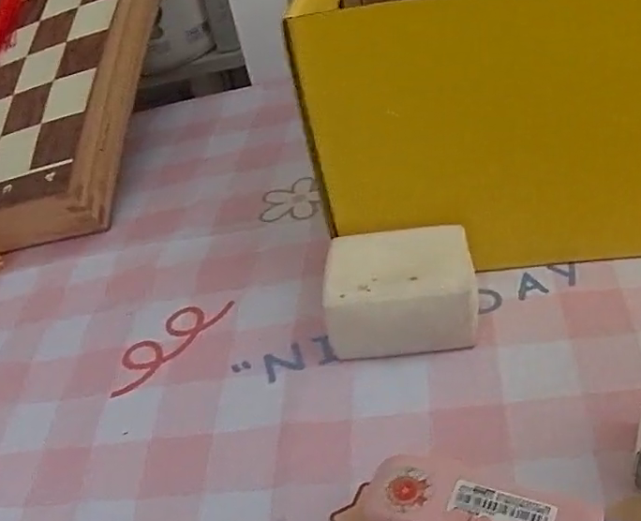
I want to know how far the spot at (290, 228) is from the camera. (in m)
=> Depth: 0.334 metres.
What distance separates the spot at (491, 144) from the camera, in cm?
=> About 24.0 centimetres.
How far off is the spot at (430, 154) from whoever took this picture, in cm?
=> 24.5 centimetres, roughly.
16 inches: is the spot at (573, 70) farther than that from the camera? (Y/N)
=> N
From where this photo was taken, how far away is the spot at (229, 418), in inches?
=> Roughly 9.8 inches from the viewpoint.
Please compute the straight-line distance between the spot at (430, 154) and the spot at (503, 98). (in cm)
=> Best guess: 3.3 centimetres.
